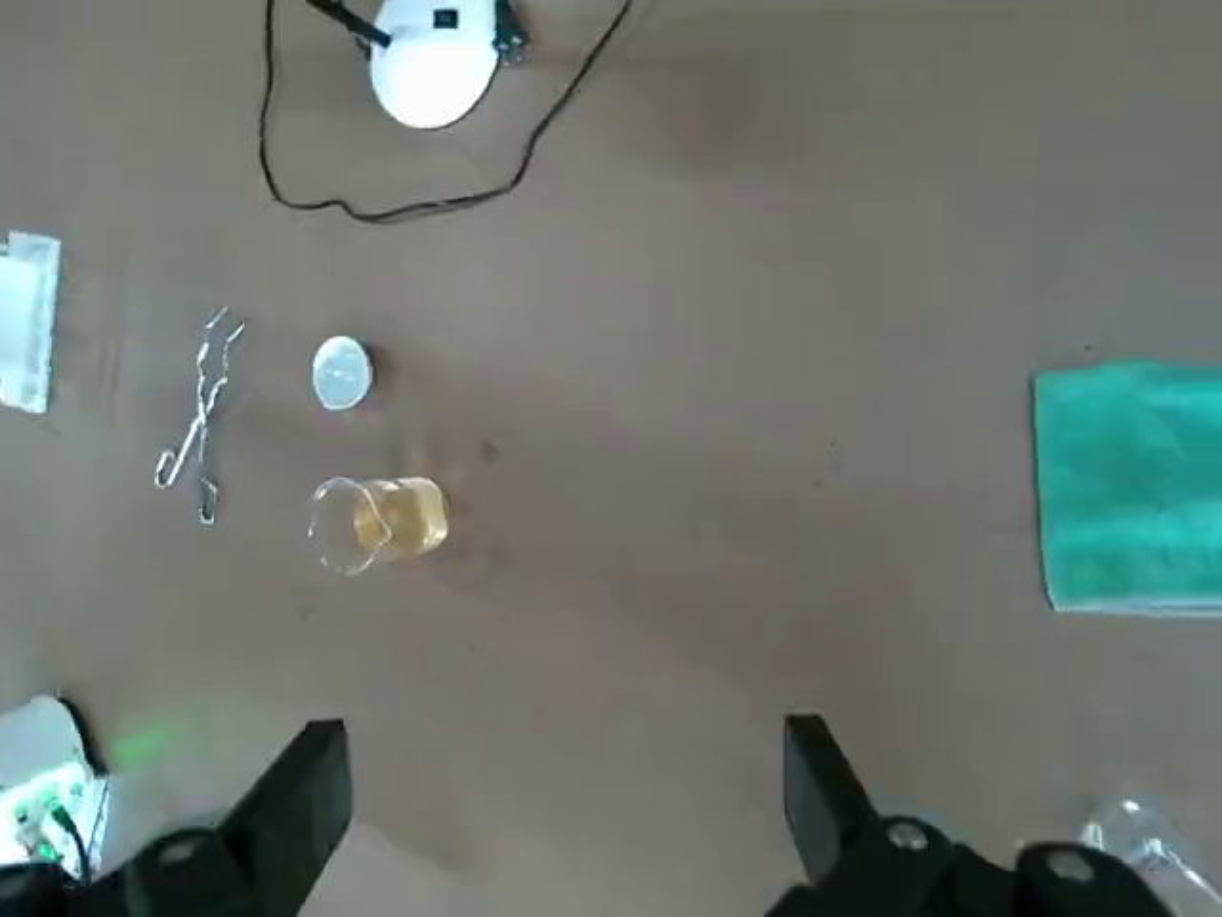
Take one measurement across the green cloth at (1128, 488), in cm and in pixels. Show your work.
Actual span ≈ 14.5 cm
Endpoints: (1128, 363), (1128, 610)
Apparent span = 610 - 363 = 247 px
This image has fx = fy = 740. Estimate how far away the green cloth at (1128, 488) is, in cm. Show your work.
Distance from the camera = focal length · actual span / apparent span = 740 · 14.5 / 247 = 43.4 cm
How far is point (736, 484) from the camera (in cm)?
54.7
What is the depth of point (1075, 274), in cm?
44.7
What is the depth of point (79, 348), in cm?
90.8
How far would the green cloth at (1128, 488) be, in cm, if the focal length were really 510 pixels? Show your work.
Distance from the camera = focal length · actual span / apparent span = 510 · 14.5 / 247 = 29.9 cm
